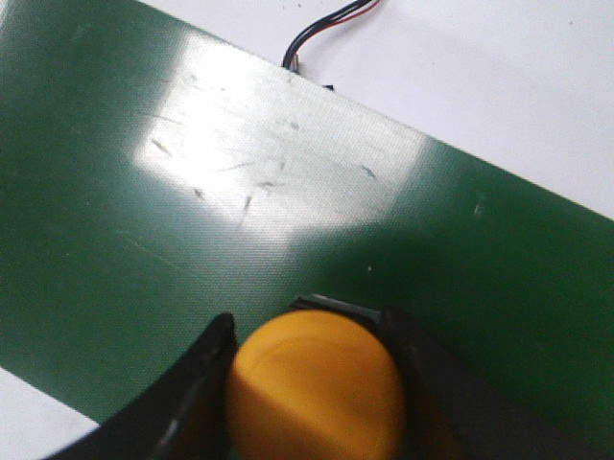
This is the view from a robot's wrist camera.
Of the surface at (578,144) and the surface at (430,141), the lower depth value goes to the surface at (430,141).
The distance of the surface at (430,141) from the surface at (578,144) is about 4.5 inches.
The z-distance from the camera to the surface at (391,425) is 3.4 inches.
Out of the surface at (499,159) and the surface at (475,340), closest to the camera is the surface at (475,340).
